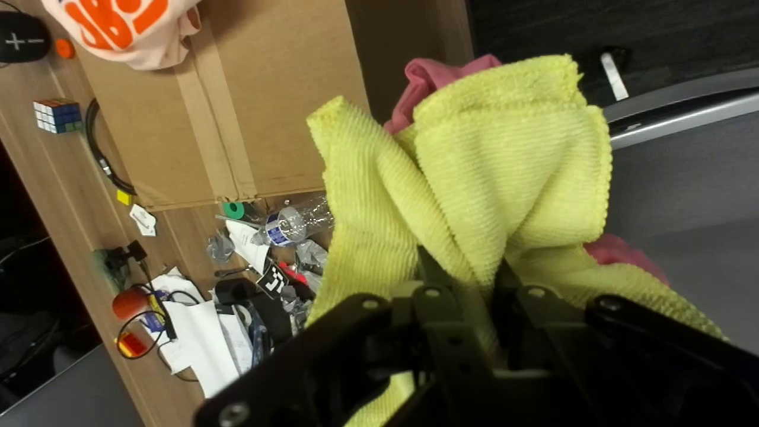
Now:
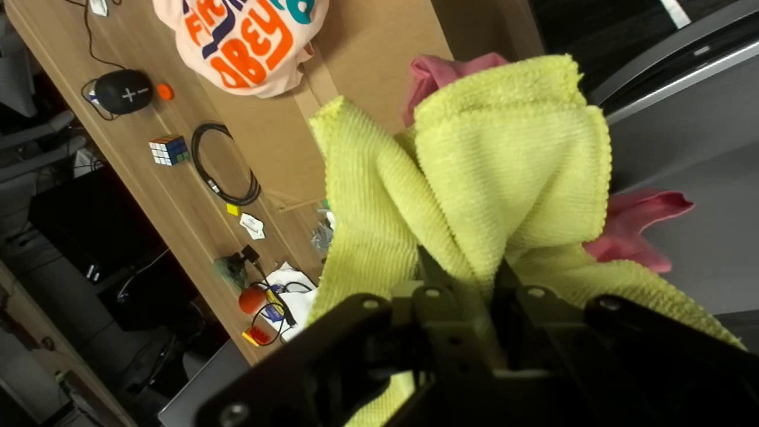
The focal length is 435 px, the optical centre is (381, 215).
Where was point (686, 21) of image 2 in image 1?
[625, 96]
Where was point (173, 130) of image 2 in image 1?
[68, 94]
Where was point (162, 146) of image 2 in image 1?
[48, 109]
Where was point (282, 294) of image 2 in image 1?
[166, 302]
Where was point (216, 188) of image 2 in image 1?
[107, 170]
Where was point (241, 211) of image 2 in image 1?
[132, 201]
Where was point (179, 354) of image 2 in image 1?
[51, 347]
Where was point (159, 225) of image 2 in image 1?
[37, 200]
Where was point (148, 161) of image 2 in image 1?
[33, 124]
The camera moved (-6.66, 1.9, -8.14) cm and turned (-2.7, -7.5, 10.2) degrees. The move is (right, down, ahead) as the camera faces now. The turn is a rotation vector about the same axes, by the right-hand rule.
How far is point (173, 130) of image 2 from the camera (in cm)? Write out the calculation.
Match in image 1: (68, 94)
Lens distortion: small
Corrected for the turn = (68, 94) rotated by (2.7, 7.5, -10.2) degrees = (128, 131)
Shift in x = 128 - 173 = -45 px
Pixels from centre = 128 - 381 = -253 px
Depth = (focal length * move right - pixels from centre * move ahead) / shift = (435 * (-6.66) - (-253) * (-8.14)) / (-45) = (-2897.1 - 2059.42) / (-45) = -4956.52 / (-45) = 110.1 cm
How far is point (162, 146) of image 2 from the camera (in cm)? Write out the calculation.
Match in image 1: (48, 109)
Lens distortion: small
Corrected for the turn = (48, 109) rotated by (2.7, 7.5, -10.2) degrees = (114, 149)
Shift in x = 114 - 162 = -48 px
Pixels from centre = 114 - 381 = -267 px
Depth = (focal length * move right - pixels from centre * move ahead) / shift = (435 * (-6.66) - (-267) * (-8.14)) / (-48) = (-2897.1 - 2173.38) / (-48) = -5070.48 / (-48) = 105.6 cm
